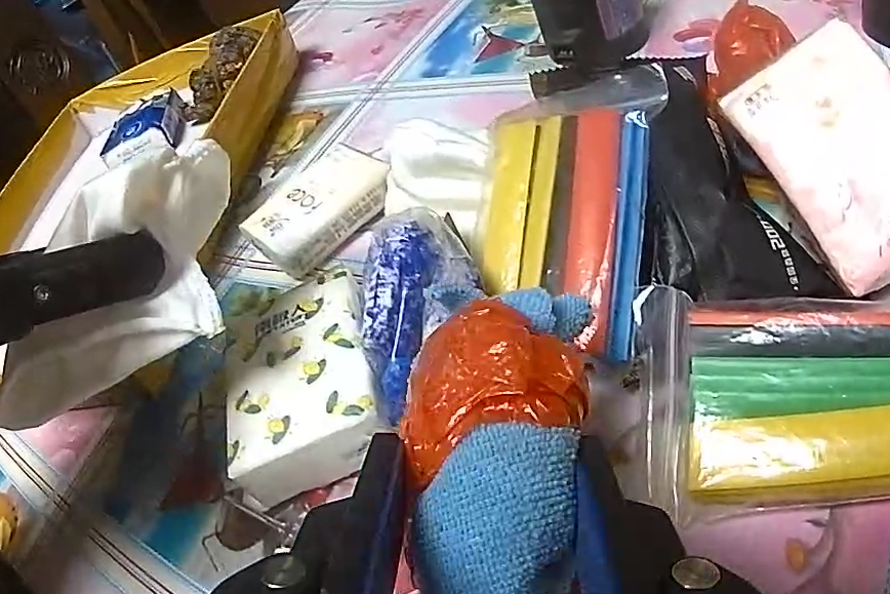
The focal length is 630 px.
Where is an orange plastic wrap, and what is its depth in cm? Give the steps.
Pixel: (481, 367)
Endpoints: (406, 412), (570, 346)
Span in pixels = sqrt((570 - 406)**2 + (412 - 346)**2) = 177 px
Actual span ~ 3.4 cm
Depth = focal length * actual span / span in pixels = 630 * 3.4 / 177 = 12.1 cm
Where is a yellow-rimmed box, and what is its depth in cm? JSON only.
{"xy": [48, 177], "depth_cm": 43.4}
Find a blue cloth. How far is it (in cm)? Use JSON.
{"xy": [492, 525], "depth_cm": 9.9}
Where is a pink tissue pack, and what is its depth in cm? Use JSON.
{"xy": [868, 173], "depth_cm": 16.1}
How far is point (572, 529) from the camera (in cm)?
10.2
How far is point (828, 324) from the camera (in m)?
0.149
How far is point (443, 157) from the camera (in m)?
0.229
